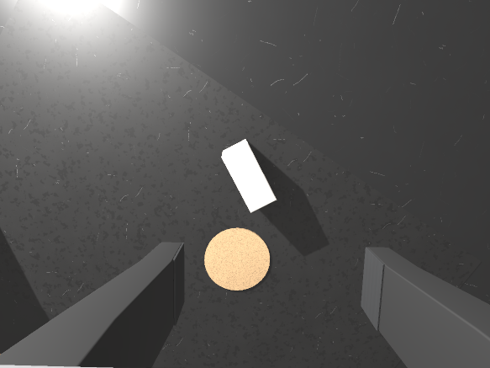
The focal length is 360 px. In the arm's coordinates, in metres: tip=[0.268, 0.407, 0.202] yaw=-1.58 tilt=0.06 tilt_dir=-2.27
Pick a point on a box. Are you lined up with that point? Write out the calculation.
Box: pixel (248, 176)
Spot straight below the gripper: (244, 163)
Error right in the picture ≈ 0.004 m
Error up in the picture ≈ -0.014 m
Picture right, in the arm's axes = (cos(yaw), sin(yaw)) = (cos(-1.58), sin(-1.58)) = (-0.009, -1.000)
Picture up, in the arm's axes = (-sin(yaw), cos(yaw)) = (1.000, -0.009)
Move = error right · picture right + error up · picture up = 0.004 · (-0.009, -1.000) + (-0.014) · (1.000, -0.009) = (-0.014, -0.004) m
Goal = tip + move = (0.268, 0.407) + (-0.014, -0.004) = (0.254, 0.403) m
Distance to move = √((-0.014)² + (-0.004)²) = 0.015 m
Lined up (within 0.02 m)? 0.015 < 0.02, so yes
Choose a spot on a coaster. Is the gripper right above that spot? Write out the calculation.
Coaster: pixel (237, 258)
Spot straight below the gripper: (244, 163)
Error right in the picture ≈ -0.005 m
Error up in the picture ≈ -0.138 m
Picture right, in the arm's axes = (cos(yaw), sin(yaw)) = (cos(-1.58), sin(-1.58)) = (-0.009, -1.000)
Picture up, in the arm's axes = (-sin(yaw), cos(yaw)) = (1.000, -0.009)
Move = error right · picture right + error up · picture up = -0.005 · (-0.009, -1.000) + (-0.138) · (1.000, -0.009) = (-0.138, 0.006) m
Goal = tip + move = (0.268, 0.407) + (-0.138, 0.006) = (0.130, 0.413) m
Distance to move = √((-0.138)² + 0.006²) = 0.138 m
Lined up (within 0.02 m)? 0.138 ≥ 0.02, so no
